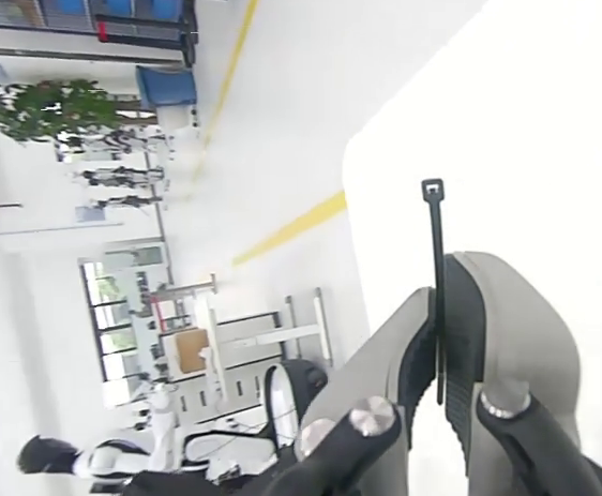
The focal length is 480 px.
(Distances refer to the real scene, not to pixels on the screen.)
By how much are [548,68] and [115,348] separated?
6777 mm

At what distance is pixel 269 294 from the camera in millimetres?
4022

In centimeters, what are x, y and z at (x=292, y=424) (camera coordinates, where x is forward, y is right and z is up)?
(280.8, -2.2, -103.0)

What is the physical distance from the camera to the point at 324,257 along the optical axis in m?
2.738

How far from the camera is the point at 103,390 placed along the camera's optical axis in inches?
260.85

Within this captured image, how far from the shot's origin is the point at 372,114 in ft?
6.518

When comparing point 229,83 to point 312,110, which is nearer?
point 312,110

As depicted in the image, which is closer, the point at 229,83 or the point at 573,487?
the point at 573,487

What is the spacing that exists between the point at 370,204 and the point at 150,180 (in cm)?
643.0

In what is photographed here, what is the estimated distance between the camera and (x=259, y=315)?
4.023m

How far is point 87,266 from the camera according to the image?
6823 millimetres

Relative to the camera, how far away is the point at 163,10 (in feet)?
16.120

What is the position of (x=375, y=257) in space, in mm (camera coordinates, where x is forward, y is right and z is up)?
(579, 95, -13)

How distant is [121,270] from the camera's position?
6.824 m

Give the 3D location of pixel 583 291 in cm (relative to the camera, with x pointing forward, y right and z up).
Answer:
(26.9, 18.0, -2.8)

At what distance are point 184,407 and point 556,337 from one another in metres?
3.223

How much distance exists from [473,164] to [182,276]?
6.633m

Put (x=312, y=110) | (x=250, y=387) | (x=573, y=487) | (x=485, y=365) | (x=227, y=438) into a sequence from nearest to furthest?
1. (x=573, y=487)
2. (x=485, y=365)
3. (x=312, y=110)
4. (x=227, y=438)
5. (x=250, y=387)

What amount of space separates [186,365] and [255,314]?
127.6 centimetres

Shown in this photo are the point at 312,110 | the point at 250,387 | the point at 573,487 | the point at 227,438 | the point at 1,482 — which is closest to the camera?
the point at 573,487

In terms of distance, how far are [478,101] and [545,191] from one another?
101 mm

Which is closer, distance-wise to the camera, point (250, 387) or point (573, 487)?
point (573, 487)

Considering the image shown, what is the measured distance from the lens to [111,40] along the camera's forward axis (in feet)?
16.744
